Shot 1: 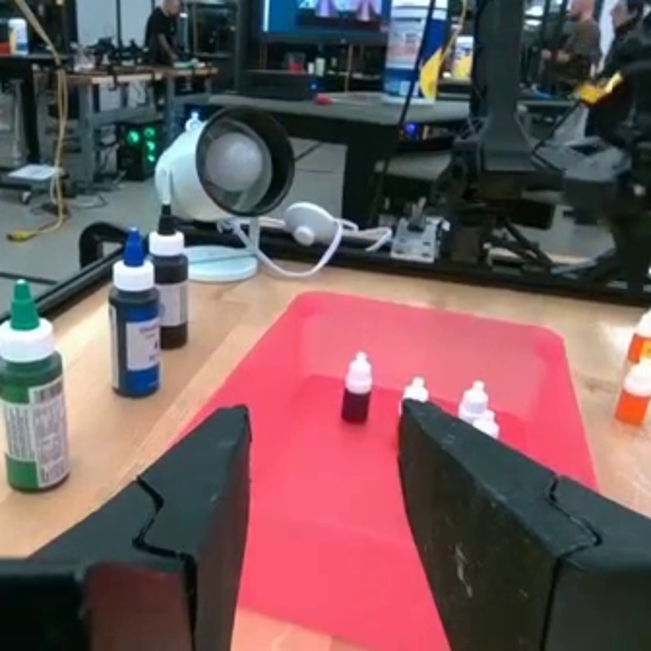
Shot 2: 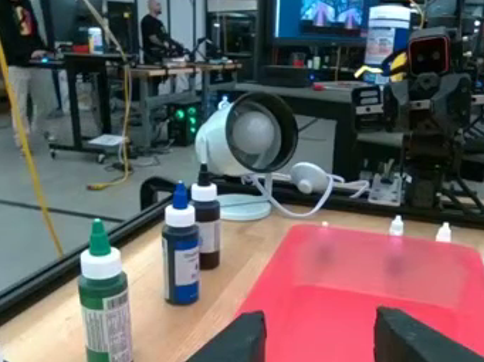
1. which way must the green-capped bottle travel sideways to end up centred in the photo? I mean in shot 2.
right
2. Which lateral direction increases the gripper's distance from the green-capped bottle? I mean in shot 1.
right
